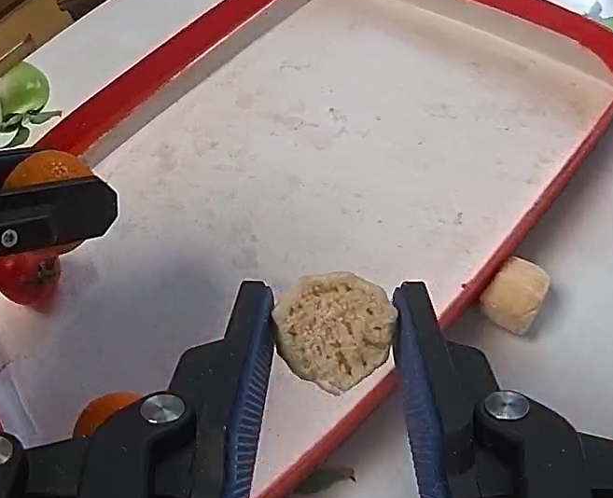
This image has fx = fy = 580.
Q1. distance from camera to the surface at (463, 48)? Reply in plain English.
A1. The estimated depth of the surface at (463, 48) from the camera is 27.0 cm.

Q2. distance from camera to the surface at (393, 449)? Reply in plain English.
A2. The estimated depth of the surface at (393, 449) from the camera is 18.2 cm.

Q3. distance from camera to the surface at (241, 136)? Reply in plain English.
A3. The estimated depth of the surface at (241, 136) from the camera is 27.4 cm.

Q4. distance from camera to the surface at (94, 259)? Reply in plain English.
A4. The estimated depth of the surface at (94, 259) from the camera is 25.5 cm.

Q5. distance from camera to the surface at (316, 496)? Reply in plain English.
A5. The estimated depth of the surface at (316, 496) from the camera is 18.0 cm.

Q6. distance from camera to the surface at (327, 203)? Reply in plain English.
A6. The estimated depth of the surface at (327, 203) from the camera is 24.0 cm.

